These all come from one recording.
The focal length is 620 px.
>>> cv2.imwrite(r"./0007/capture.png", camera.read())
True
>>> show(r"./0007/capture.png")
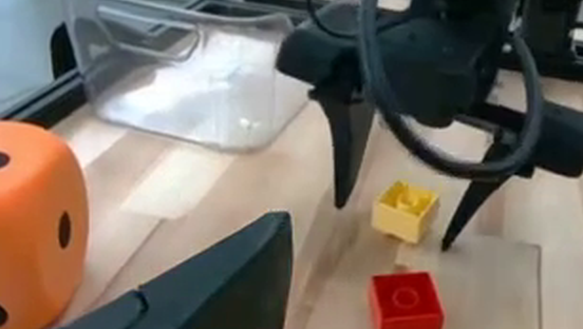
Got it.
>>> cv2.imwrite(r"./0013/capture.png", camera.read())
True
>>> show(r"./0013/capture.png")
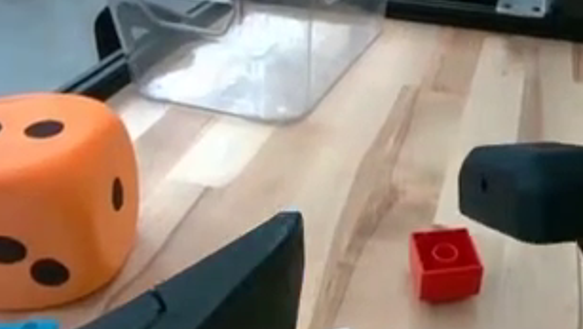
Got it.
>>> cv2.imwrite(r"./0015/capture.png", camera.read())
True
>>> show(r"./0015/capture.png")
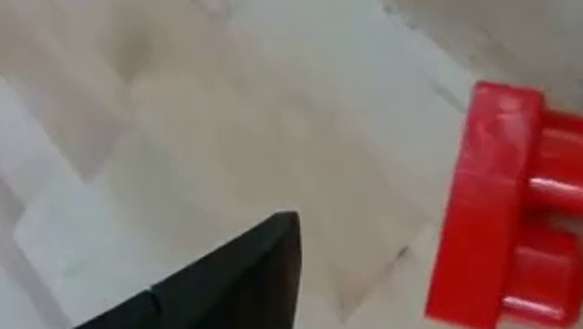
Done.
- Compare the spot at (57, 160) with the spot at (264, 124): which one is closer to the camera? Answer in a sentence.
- The spot at (264, 124) is nearer the lens.
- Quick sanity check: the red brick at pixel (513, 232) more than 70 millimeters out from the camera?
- yes
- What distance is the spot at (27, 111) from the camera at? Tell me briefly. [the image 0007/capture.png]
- 475 millimeters, roughly.
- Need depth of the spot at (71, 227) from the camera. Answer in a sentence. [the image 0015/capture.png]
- It's 275 millimeters away.
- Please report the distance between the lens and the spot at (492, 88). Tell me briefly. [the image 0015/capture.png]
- Depth: 149 millimeters.
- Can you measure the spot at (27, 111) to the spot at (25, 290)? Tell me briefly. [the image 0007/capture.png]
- About 208 millimeters.
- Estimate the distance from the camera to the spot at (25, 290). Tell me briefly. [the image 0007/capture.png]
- Approximately 302 millimeters.
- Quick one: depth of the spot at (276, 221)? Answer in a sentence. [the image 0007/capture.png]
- The spot at (276, 221) sits about 104 millimeters away.
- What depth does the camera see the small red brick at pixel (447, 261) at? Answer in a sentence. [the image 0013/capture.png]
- That's 305 millimeters.
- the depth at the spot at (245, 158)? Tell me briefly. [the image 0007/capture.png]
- About 455 millimeters from the camera.
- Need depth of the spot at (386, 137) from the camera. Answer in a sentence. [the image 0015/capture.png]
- It's about 199 millimeters away.
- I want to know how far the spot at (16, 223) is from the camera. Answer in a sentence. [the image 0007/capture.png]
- It's roughly 290 millimeters from the lens.
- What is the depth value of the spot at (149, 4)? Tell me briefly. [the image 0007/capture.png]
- Approximately 420 millimeters.
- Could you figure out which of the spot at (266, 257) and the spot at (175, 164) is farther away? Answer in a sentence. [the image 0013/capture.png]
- The spot at (175, 164) is further away.
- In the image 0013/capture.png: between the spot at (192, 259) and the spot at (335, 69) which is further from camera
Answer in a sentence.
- The spot at (335, 69) is further away.
